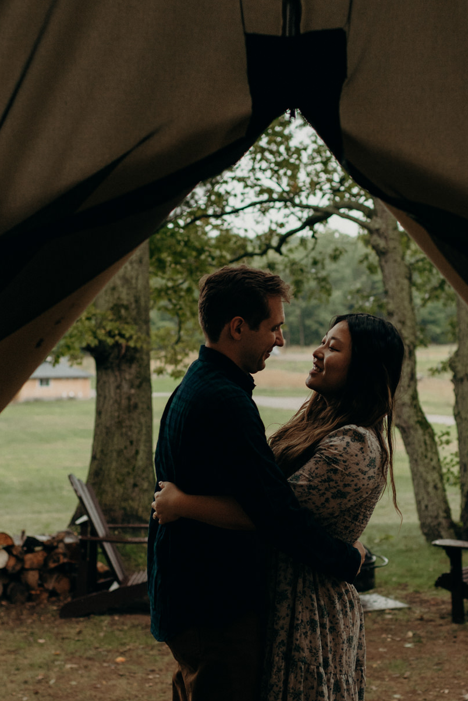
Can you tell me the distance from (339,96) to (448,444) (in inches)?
357

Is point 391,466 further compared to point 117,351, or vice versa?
point 117,351

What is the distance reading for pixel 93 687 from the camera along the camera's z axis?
5.54 meters

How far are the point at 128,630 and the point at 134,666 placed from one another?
711mm

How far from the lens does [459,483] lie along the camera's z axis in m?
10.2

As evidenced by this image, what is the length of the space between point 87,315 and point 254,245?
2.94 metres

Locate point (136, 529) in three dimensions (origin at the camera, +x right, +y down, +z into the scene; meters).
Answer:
(-0.90, 1.66, 8.03)

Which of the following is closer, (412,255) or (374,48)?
(374,48)

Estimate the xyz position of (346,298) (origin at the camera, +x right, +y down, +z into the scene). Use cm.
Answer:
(149, -68, 1150)

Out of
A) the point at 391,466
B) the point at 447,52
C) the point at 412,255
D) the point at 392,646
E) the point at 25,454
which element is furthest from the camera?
the point at 25,454

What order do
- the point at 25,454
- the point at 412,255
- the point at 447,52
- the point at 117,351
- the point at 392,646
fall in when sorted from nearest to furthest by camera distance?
the point at 447,52 → the point at 392,646 → the point at 117,351 → the point at 412,255 → the point at 25,454

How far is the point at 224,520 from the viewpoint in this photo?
7.04 feet

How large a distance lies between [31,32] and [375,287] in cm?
1162

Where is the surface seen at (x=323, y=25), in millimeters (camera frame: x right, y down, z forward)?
(191, -682, 1888)

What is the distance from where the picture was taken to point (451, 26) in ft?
6.02

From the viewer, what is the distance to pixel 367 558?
2.70 meters

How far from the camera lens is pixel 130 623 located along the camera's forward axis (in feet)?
22.2

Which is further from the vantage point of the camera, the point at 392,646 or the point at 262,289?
the point at 392,646

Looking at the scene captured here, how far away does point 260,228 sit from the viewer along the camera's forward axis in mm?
10555

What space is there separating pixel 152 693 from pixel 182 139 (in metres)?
4.47

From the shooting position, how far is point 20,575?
7.37 metres

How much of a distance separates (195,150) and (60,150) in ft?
0.92

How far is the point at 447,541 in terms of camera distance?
6.36 metres
